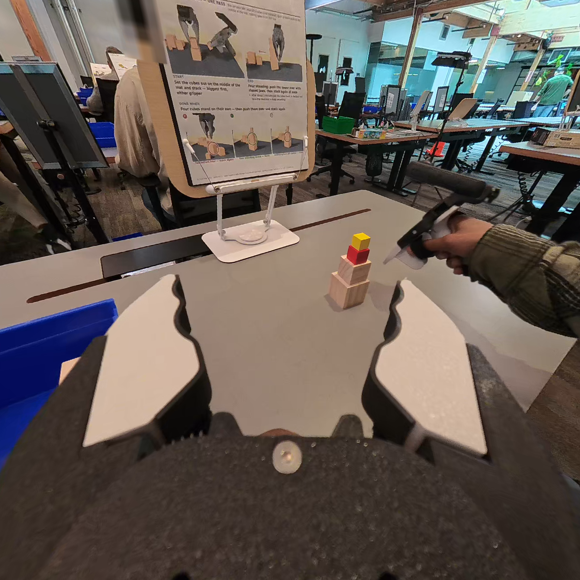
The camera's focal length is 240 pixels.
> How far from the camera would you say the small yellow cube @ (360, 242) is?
386 mm
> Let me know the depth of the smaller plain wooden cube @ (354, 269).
410 mm
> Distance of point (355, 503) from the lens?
43 mm
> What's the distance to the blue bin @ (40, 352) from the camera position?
287 mm
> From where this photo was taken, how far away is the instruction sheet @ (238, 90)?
444 mm
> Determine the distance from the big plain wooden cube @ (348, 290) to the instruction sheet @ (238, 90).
414 mm
